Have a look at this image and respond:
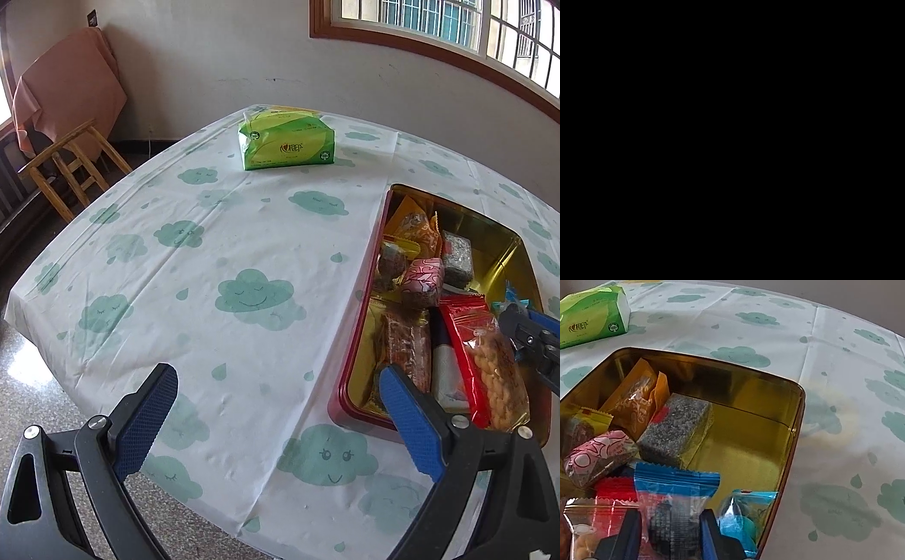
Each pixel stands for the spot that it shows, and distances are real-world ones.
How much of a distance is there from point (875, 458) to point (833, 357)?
0.514ft

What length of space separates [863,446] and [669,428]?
0.18m

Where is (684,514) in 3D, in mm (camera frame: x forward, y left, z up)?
(108, 21, -42)

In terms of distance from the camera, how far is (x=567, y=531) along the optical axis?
13.1 centimetres

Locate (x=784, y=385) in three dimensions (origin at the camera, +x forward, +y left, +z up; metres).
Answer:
(0.196, -0.040, 0.027)

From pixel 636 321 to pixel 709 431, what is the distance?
268mm

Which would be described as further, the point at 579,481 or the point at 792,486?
the point at 792,486

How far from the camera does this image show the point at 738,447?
0.21 metres

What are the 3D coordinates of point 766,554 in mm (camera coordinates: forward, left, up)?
(153, -27, -87)

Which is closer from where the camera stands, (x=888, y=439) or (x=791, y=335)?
(x=888, y=439)

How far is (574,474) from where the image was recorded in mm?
139

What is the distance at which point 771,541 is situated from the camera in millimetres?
160

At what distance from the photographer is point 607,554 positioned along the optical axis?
0.227 ft

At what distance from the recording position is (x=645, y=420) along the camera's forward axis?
0.20 m

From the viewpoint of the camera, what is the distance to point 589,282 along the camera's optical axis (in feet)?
4.62

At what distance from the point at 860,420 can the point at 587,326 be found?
37.0 cm

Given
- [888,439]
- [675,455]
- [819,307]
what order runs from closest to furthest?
[675,455] → [888,439] → [819,307]

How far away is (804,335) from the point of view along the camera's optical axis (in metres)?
0.35

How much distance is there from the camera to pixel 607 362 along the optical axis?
21.3 cm

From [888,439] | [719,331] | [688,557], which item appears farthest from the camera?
[719,331]

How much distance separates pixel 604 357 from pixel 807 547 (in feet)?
1.03

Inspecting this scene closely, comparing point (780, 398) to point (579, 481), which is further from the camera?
point (780, 398)

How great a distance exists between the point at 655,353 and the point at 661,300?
0.940ft
